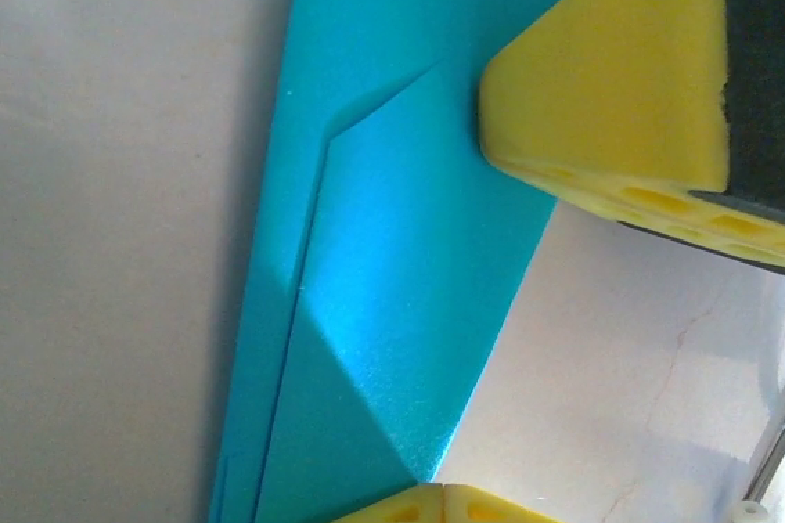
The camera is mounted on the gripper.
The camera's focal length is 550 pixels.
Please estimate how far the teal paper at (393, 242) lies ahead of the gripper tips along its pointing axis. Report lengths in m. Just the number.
0.009
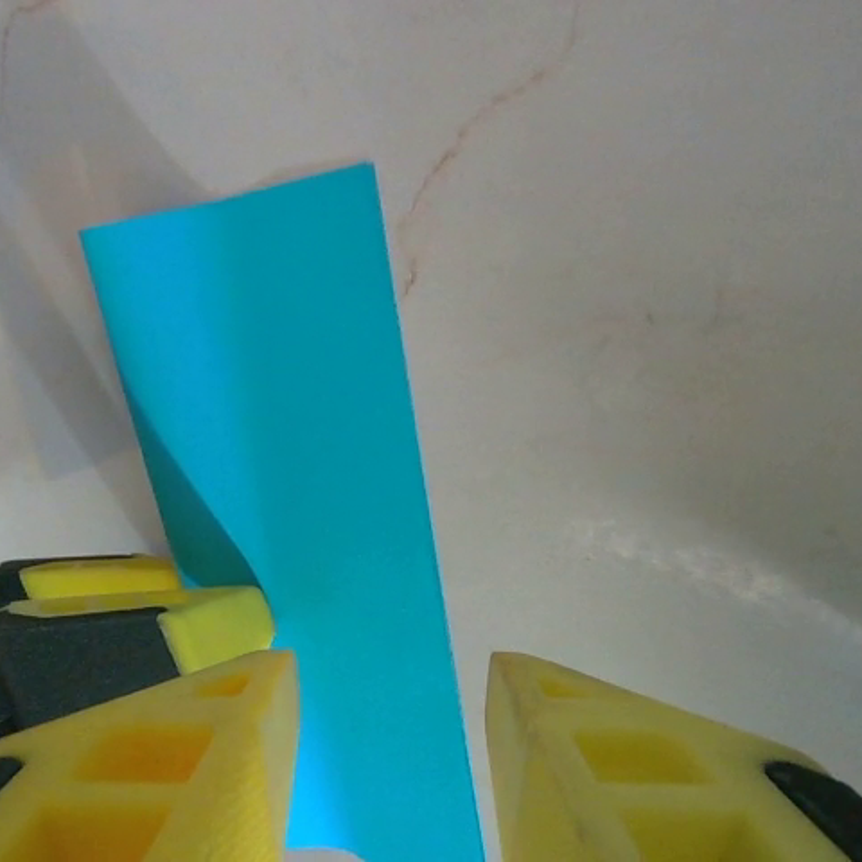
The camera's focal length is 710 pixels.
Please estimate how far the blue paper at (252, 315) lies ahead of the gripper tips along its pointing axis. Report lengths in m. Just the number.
0.086
